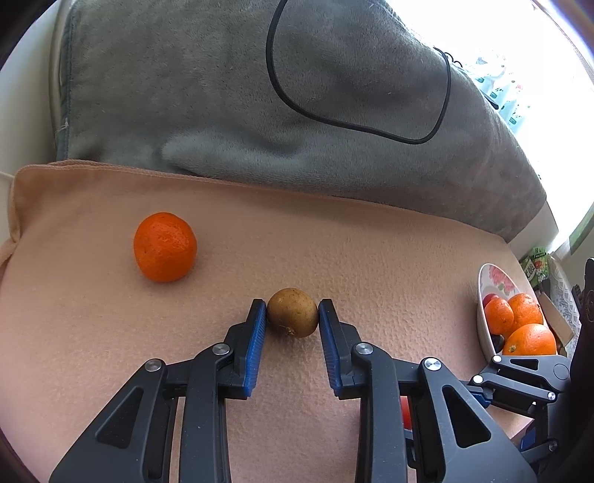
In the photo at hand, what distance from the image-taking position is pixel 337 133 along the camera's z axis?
0.163 metres

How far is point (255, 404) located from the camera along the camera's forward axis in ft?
0.317

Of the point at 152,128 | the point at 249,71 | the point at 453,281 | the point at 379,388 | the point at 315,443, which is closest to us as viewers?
the point at 379,388

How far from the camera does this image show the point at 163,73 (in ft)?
0.366

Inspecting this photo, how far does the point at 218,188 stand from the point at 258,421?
0.172 meters

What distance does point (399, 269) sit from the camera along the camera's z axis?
193 mm

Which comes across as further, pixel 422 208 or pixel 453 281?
pixel 422 208

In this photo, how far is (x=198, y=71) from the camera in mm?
117

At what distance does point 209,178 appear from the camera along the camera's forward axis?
0.176 metres

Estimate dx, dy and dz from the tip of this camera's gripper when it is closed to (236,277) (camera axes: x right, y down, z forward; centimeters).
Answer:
(-3.6, -1.5, 1.2)

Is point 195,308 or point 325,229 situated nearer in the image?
point 195,308

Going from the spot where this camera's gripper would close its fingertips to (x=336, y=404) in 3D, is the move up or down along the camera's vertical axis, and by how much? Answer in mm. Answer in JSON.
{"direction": "down", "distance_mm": 55}

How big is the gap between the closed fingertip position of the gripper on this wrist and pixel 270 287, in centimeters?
2.3

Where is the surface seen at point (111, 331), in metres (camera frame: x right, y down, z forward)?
(-0.102, 0.047, 0.092)

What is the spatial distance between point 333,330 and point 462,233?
0.307 metres

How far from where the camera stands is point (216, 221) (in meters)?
0.165

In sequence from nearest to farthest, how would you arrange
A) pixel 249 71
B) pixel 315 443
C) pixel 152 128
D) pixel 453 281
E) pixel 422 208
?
pixel 315 443
pixel 249 71
pixel 152 128
pixel 453 281
pixel 422 208

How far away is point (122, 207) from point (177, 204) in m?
0.048

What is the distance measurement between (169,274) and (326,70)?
0.540ft

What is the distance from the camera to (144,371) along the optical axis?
6.1cm

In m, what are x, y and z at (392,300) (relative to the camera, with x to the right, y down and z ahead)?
(0.080, 0.043, 0.168)

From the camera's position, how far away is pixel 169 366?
72 mm

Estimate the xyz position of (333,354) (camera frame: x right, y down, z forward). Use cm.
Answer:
(1.5, 4.1, 7.9)

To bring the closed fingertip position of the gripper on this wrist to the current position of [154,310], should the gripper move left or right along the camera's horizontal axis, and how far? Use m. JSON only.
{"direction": "left", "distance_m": 0.080}

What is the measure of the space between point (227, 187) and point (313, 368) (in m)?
0.155

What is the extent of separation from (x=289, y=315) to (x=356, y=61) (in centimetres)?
17.0

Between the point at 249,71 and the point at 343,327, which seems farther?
the point at 249,71
